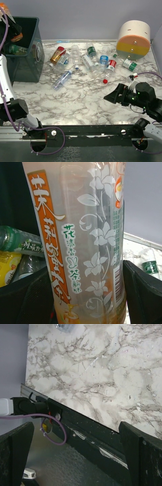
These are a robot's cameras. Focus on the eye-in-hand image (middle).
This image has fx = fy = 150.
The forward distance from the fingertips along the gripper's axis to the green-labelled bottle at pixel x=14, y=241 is 15.5 centimeters.
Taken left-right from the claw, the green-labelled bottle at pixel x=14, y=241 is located 19.7 centimeters to the left.
